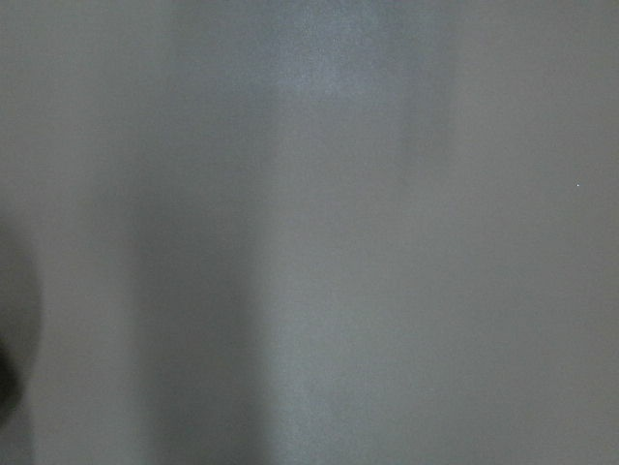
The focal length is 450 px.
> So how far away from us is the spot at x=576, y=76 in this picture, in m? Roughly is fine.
roughly 0.33 meters
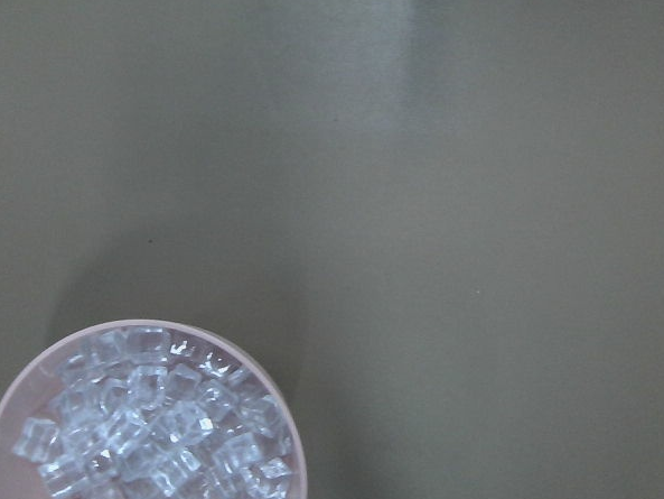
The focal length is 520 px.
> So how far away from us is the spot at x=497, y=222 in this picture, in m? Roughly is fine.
roughly 0.40 meters
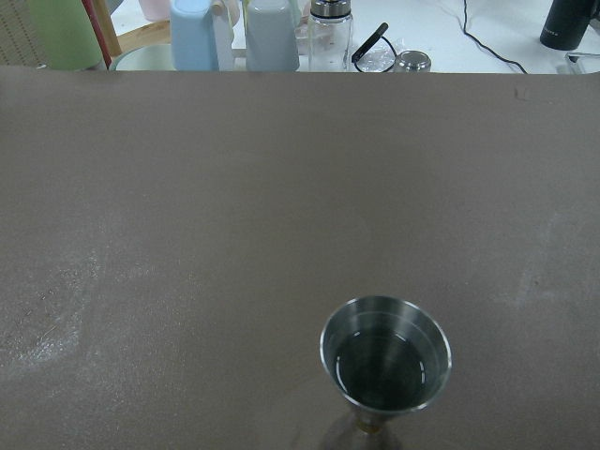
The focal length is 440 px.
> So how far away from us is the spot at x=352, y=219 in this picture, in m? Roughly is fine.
roughly 0.37 meters
